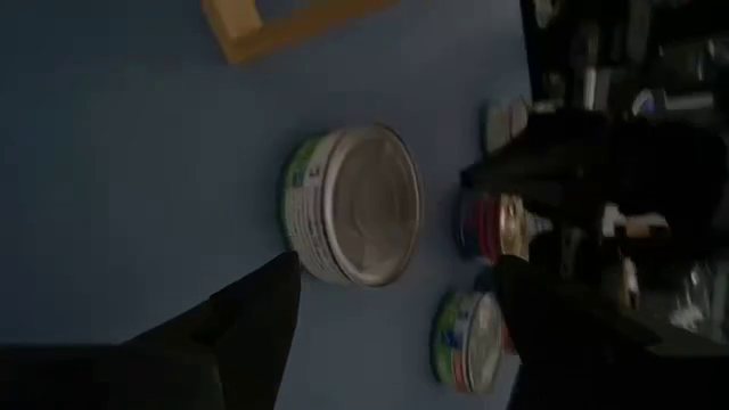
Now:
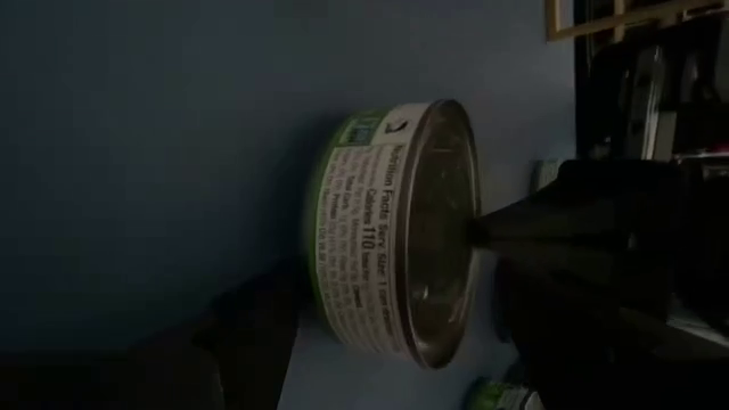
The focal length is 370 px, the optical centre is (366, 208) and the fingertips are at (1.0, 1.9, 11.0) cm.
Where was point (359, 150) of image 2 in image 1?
[298, 190]
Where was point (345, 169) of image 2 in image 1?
[294, 203]
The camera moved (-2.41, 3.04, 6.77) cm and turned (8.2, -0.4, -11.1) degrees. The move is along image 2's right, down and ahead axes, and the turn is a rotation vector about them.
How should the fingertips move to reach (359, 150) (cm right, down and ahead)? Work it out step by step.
Match in image 1: (298, 190)
Lens distortion: small
Corrected for the turn = (298, 190) rotated by (-8.2, 0.4, 11.1) degrees = (300, 230)
Parallax in y = 230 - 150 = 80 px
Pixels from centre = 230 - 208 = 22 px
Depth = (focal length * move down - pixels from centre * move ahead) / parallax = (370 * 3.04 - 22 * 6.77) / 80 = (1124.8 - 148.94) / 80 = 975.86 / 80 = 12.2 cm
Right of the camera = (x - centre x) * depth / focal length = (359 - 366) * 12.2 / 370 = -0.2 cm
Down from the camera = (y - centre y) * depth / focal length = (150 - 208) * 12.2 / 370 = -1.9 cm
Offset = (right, down, depth) - fingertips = (-0.2, -1.9, 12.2) - (1.0, 1.9, 11.0) = (-1.2, -3.8, 1.2) cm
Would closing now pinch that exact spot? no
